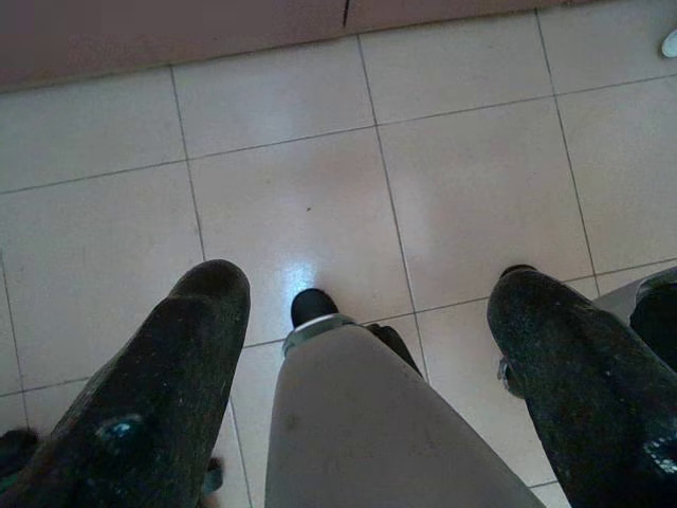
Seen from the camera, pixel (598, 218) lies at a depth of 65.9 centimetres.
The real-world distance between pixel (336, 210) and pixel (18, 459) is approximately 52.7 centimetres.
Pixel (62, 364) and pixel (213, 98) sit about 44.4 centimetres from each other.
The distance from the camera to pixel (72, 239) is 61.9 centimetres.
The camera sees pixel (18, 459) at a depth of 53.6 centimetres.
